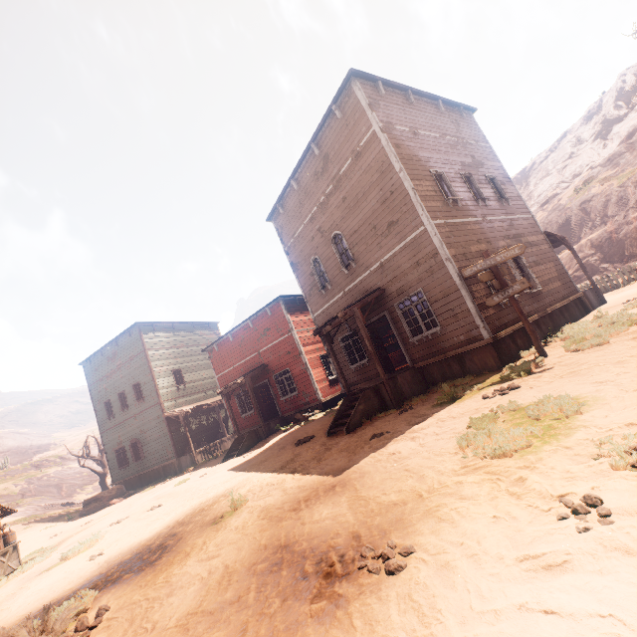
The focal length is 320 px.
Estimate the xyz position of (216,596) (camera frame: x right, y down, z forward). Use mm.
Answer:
(-1156, 3153, 3609)

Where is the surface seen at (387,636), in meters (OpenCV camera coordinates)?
(0.47, 2.15, 2.16)

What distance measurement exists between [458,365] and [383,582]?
880 cm

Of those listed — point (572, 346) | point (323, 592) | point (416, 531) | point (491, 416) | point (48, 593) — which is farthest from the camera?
point (572, 346)

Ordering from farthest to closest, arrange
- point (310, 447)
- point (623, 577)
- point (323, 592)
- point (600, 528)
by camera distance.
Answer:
point (310, 447) → point (323, 592) → point (600, 528) → point (623, 577)

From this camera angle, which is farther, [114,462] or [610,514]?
[114,462]

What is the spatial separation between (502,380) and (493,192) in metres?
9.33

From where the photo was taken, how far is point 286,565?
364 centimetres

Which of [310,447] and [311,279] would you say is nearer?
[310,447]

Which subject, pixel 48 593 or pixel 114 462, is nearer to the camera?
pixel 48 593

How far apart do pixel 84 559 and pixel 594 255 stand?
29.4 meters

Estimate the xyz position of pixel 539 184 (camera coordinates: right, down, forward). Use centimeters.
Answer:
(2857, -1727, 4109)

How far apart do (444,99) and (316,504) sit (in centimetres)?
1664

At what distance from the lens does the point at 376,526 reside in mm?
3689

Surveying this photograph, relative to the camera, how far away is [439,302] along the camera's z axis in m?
10.4

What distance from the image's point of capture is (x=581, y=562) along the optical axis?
2.10 metres

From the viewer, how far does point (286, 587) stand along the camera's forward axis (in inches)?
127

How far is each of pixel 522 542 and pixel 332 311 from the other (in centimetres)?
1277

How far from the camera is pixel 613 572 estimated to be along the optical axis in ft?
6.39

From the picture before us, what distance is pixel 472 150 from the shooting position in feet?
46.3

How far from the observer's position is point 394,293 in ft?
38.9

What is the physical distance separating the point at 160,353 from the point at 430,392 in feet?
68.3

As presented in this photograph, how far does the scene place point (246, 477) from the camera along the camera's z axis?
9672mm
